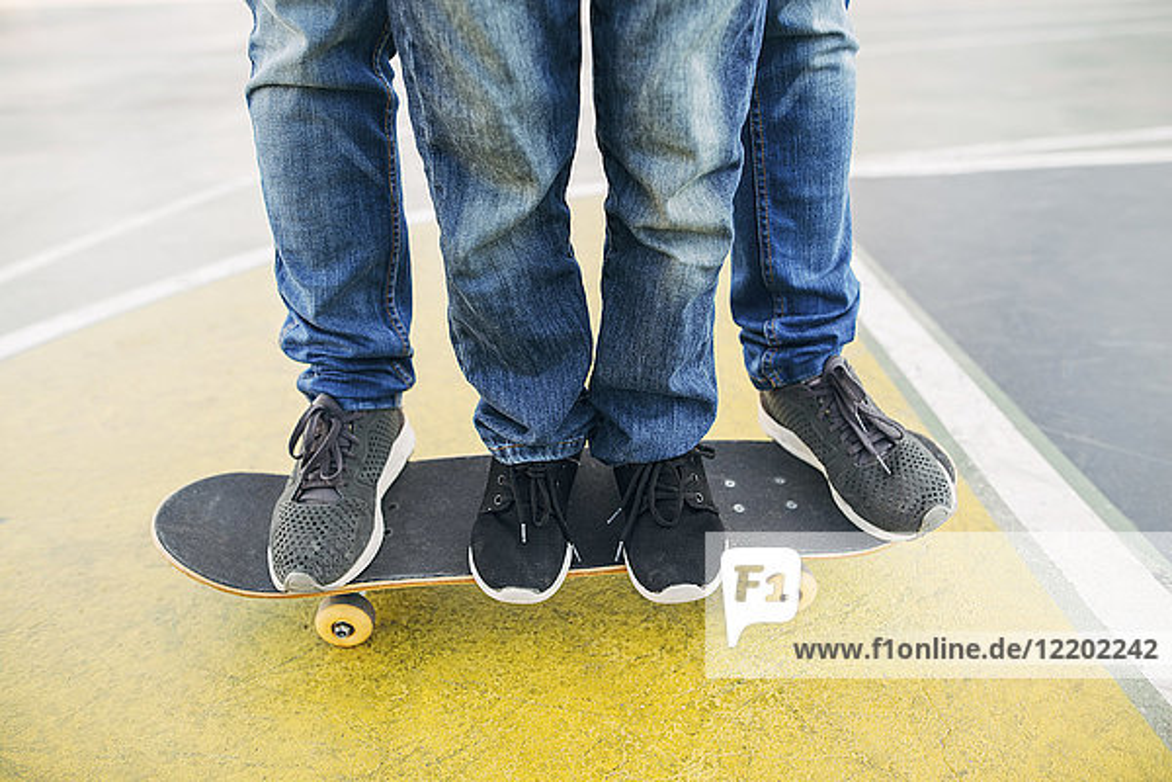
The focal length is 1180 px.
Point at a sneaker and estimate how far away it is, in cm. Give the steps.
Pixel: (334, 495)
Edges: (297, 591), (368, 411)
Apparent size = √((368 - 297)² + (591 - 411)²) = 193 px
Physical size ≈ 18.3 cm
Distance from the camera = focal length · physical size / apparent size = 1180 · 18.3 / 193 = 111.9 cm
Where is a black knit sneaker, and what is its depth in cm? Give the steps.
Pixel: (862, 454)
Edges: (784, 386), (942, 522)
Apparent size = √((942 - 784)² + (522 - 386)²) = 208 px
Physical size ≈ 20.4 cm
Distance from the camera = focal length · physical size / apparent size = 1180 · 20.4 / 208 = 115.7 cm
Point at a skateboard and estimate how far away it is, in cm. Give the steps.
Pixel: (446, 522)
Edges: (159, 546), (879, 540)
Apparent size = √((879 - 159)² + (546 - 540)²) = 720 px
Physical size ≈ 70.7 cm
Distance from the camera = focal length · physical size / apparent size = 1180 · 70.7 / 720 = 115.9 cm
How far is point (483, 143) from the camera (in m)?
0.941
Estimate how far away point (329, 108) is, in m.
1.071
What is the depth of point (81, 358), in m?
1.620
